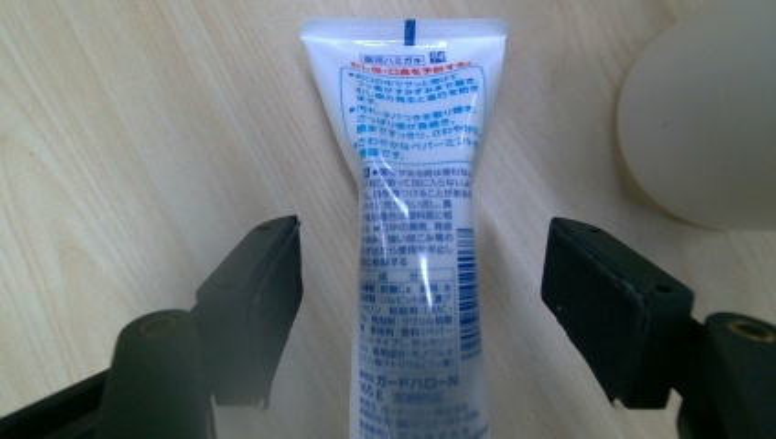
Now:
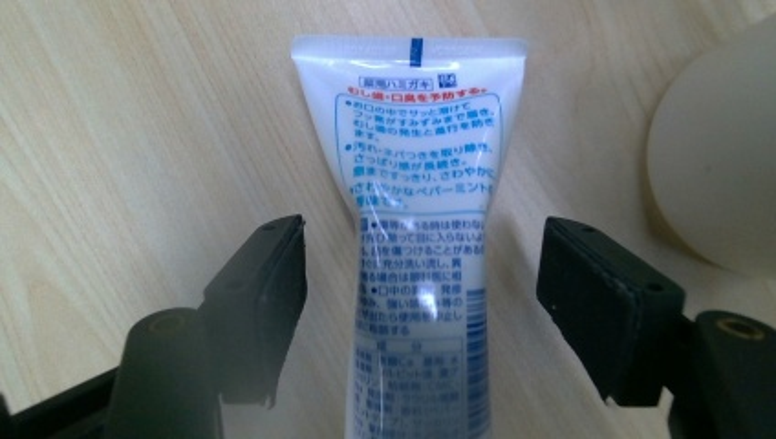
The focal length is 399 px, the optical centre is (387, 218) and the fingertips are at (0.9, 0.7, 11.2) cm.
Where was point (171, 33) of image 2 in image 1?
[191, 23]
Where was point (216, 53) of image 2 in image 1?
[232, 40]
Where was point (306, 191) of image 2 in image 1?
[312, 159]
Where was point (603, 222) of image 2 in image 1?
[582, 186]
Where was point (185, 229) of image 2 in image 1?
[204, 197]
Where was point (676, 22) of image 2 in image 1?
[638, 8]
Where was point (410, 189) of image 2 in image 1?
[406, 144]
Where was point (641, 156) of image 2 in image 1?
[612, 125]
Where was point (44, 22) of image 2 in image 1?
[78, 15]
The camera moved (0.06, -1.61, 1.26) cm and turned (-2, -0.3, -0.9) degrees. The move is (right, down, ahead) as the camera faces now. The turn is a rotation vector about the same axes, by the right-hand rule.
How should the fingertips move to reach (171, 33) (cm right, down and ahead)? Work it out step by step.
Same point in image 1: (191, 23)
Lens distortion: small
With the camera's turn undone = (191, 23) rotated by (2, 0.3, 0.9) degrees = (193, 3)
Shift in y = 3 − 33 = -30 px
Pixels from centre = 3 − 218 = -215 px
Depth = (focal length × move down − pixels from centre × move ahead) / shift = (399 × (-1.61) − (-215) × 1.26) / (-30) = (-642.39 − (-270.9)) / (-30) = -371.49 / (-30) = 12.4 cm
Right of the camera = (x − centre x) × depth / focal length = (171 − 387) × 12.4 / 399 = -6.7 cm
Down from the camera = (y − centre y) × depth / focal length = (33 − 218) × 12.4 / 399 = -5.7 cm
Offset = (right, down, depth) − fingertips = (-6.7, -5.7, 12.4) − (0.9, 0.7, 11.2) = (-7.6, -6.4, 1.2) cm
Between the fingers? no
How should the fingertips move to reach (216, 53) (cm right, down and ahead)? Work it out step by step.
Same point in image 1: (232, 40)
Lens distortion: small
With the camera's turn undone = (232, 40) rotated by (2, 0.3, 0.9) degrees = (235, 21)
Shift in y = 21 − 53 = -32 px
Pixels from centre = 21 − 218 = -197 px
Depth = (focal length × move down − pixels from centre × move ahead) / shift = (399 × (-1.61) − (-197) × 1.26) / (-32) = (-642.39 − (-248.22)) / (-32) = -394.17 / (-32) = 12.3 cm
Right of the camera = (x − centre x) × depth / focal length = (216 − 387) × 12.3 / 399 = -5.3 cm
Down from the camera = (y − centre y) × depth / focal length = (53 − 218) × 12.3 / 399 = -5.1 cm
Offset = (right, down, depth) − fingertips = (-5.3, -5.1, 12.3) − (0.9, 0.7, 11.2) = (-6.2, -5.8, 1.1) cm
Between the fingers? no
